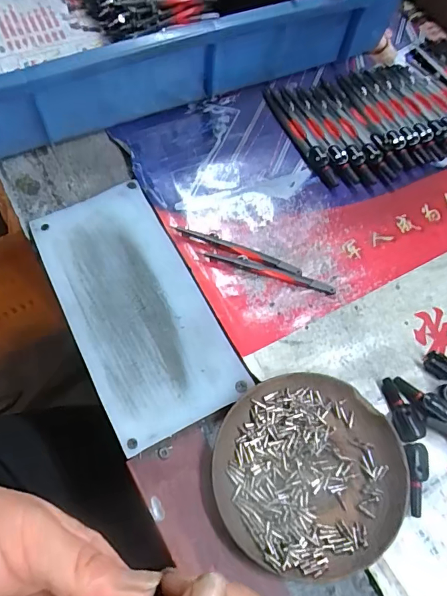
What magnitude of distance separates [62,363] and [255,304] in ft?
1.752

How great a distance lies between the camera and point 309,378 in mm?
295

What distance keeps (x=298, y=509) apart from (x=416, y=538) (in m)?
0.075

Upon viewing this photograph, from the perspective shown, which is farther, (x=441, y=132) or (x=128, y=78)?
(x=441, y=132)

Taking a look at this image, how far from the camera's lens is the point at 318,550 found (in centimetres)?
25.6

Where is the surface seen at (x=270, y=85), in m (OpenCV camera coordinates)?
(0.047, -0.212, 0.440)

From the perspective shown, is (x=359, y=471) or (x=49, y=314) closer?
(x=359, y=471)

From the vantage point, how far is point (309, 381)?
0.295 metres

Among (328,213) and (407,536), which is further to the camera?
(328,213)

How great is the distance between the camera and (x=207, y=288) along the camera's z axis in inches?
13.20

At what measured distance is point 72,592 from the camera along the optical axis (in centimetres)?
16.4

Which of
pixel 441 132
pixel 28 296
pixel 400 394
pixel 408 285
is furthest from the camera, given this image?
pixel 28 296

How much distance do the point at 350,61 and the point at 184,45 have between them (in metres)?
0.200

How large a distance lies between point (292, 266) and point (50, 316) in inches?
18.61

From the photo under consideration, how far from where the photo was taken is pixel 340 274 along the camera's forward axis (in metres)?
0.349

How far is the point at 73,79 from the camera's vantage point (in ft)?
1.080

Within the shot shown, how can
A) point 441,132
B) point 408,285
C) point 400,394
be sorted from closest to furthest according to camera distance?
1. point 400,394
2. point 408,285
3. point 441,132

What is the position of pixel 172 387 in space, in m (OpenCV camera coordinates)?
(-0.034, 0.060, 0.294)

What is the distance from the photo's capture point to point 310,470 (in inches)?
10.91

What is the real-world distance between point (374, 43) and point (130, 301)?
381 mm

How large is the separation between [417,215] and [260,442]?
0.238m

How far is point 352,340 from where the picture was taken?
1.060ft

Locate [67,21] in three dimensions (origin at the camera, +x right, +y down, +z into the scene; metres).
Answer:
(-0.159, -0.283, 0.452)
